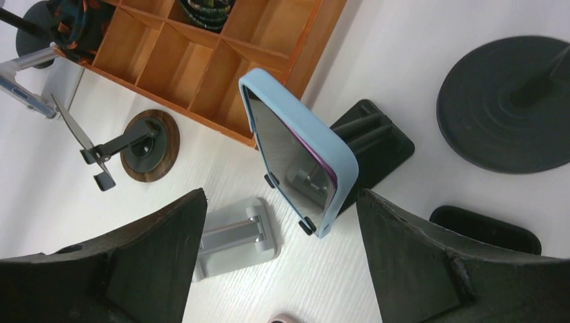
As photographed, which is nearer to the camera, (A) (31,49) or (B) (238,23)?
(B) (238,23)

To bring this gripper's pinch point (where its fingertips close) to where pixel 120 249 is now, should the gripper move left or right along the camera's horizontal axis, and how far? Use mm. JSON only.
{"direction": "left", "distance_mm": 40}

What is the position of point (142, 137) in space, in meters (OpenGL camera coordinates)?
(-0.166, 0.029, -0.343)

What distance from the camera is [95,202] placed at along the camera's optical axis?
391mm

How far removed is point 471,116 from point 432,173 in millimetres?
55

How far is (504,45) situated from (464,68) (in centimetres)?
3.3

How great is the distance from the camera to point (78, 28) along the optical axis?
33.9cm

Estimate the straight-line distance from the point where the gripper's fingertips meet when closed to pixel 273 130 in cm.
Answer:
3.3

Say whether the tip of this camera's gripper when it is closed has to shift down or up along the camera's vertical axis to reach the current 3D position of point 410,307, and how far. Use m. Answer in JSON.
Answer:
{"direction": "down", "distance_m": 0.027}

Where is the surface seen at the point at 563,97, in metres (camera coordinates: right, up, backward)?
(0.205, 0.048, -0.212)

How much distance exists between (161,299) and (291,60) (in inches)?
8.77

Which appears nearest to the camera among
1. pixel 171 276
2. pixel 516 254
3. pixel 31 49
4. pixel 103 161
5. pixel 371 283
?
pixel 516 254

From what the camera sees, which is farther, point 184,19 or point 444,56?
point 184,19

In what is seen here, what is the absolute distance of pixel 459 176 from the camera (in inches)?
9.60

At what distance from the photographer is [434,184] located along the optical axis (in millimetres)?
250

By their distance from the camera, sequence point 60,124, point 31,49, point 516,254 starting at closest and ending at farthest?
point 516,254, point 60,124, point 31,49

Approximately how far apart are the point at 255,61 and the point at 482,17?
0.22m

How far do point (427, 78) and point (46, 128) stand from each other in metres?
0.54

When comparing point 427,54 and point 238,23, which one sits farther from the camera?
point 238,23

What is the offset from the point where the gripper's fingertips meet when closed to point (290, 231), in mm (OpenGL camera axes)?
(8, -52, -140)

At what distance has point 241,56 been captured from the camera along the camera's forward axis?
0.32 metres

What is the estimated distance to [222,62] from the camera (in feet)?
1.01

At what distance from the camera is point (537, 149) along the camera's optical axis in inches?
8.57

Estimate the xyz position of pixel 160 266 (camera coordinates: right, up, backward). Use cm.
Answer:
(-4.0, -3.4, -9.4)

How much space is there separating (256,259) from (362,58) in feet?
0.74

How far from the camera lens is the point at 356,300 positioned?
260 mm

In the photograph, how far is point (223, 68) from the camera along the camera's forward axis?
0.31m
